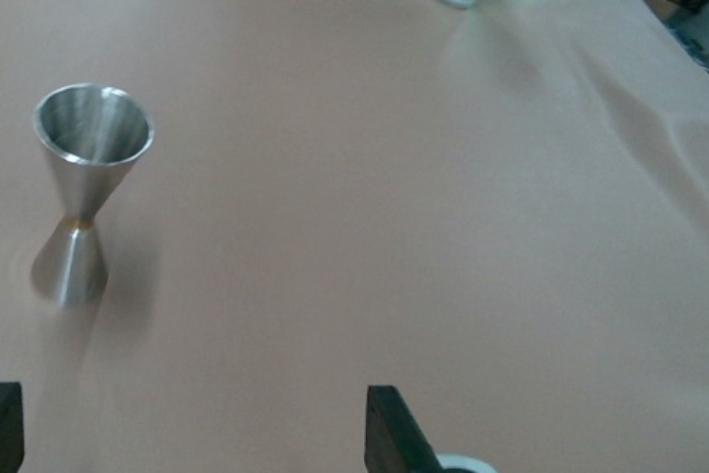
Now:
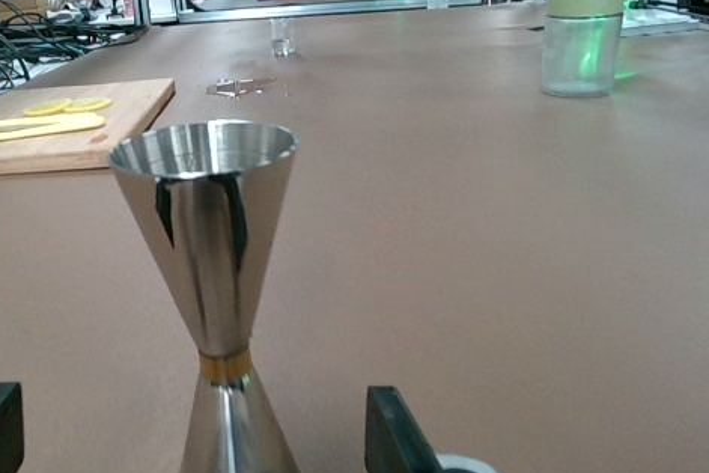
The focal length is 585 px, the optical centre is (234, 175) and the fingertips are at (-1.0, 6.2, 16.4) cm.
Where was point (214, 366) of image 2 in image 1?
[71, 222]
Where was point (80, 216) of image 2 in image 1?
out of view
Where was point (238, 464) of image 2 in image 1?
[72, 271]
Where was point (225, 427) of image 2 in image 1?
[69, 252]
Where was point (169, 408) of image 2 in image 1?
[36, 209]
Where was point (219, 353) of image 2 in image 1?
[79, 216]
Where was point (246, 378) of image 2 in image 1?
[88, 231]
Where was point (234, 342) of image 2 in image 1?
[86, 215]
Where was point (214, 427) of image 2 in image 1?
[64, 246]
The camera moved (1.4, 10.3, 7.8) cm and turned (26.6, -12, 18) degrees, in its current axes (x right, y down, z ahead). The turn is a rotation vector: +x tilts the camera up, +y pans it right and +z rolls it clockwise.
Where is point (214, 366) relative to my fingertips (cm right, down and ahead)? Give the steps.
Match in image 1: (71, 222)
Lens distortion: small
Without the rotation = (71, 222) rotated by (-26.6, 12, -18) degrees = (253, 557)
Disparity in y = 557 - 366 = 191 px
Pixels from centre = 557 - 175 = 382 px
Depth = (focal length * move down - pixels from centre * move ahead) / disparity = (585 * 10.3 - 382 * 7.8) / 191 = (6025.5 - 2979.6) / 191 = 3045.9 / 191 = 15.9 cm
Right of the camera = (x - centre x) * depth / focal length = (214 - 234) * 15.9 / 585 = -0.5 cm
Down from the camera = (y - centre y) * depth / focal length = (366 - 175) * 15.9 / 585 = 5.2 cm
From the fingertips = (right, down, depth) - fingertips = (-0.5, 5.2, 15.9) - (-1.0, 6.2, 16.4) = (0.5, -1.0, -0.5) cm
Would closing now pinch that exact spot? yes
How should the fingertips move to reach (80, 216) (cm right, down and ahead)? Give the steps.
Match in image 1: out of view, so can't triangulate
Depth by eye: about 41.1 cm
Right of the camera = (x - centre x) * depth / focal length = (80 - 234) * 41.1 / 585 = -10.8 cm
Down from the camera = (y - centre y) * depth / focal length = (216 - 175) * 41.1 / 585 = 2.9 cm
From the fingertips = (right, down, depth) - fingertips = (-10.8, 2.9, 41.1) - (-1.0, 6.2, 16.4) = (-9.8, -3.3, 24.7) cm
Would closing now pinch that exact spot? no
